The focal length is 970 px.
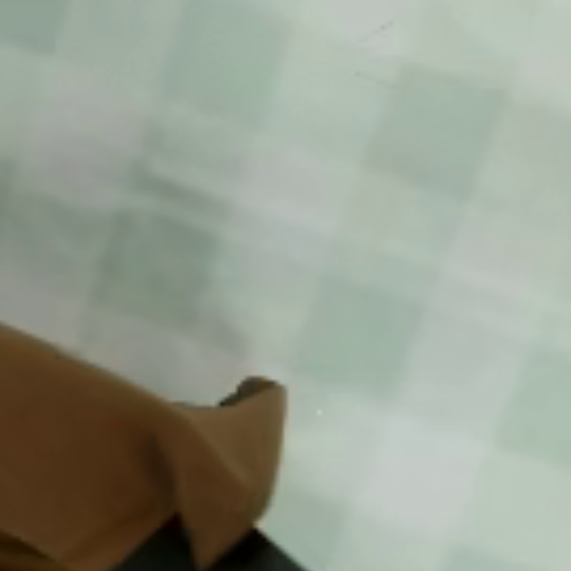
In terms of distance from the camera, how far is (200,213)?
1.136 feet

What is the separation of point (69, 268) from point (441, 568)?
176mm

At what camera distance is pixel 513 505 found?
1.176ft

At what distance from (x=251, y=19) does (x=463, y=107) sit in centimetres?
7.9

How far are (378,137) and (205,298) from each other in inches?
3.26

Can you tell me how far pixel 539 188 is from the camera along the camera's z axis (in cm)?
34.9

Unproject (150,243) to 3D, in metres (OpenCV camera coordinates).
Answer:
(-0.049, -0.015, 0.347)

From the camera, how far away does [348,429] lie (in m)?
0.355

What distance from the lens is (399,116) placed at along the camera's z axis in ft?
1.133

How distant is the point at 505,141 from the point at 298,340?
0.325 ft

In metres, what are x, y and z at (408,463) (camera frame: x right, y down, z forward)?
(0.045, 0.065, 0.356)

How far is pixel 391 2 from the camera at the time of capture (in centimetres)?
34.2

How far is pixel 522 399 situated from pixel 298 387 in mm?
80

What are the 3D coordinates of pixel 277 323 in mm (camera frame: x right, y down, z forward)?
(-3, 14, 351)

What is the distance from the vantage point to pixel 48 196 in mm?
344

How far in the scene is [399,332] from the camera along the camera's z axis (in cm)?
35.2

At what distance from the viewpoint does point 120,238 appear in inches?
13.64

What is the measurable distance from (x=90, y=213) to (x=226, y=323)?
0.063 metres
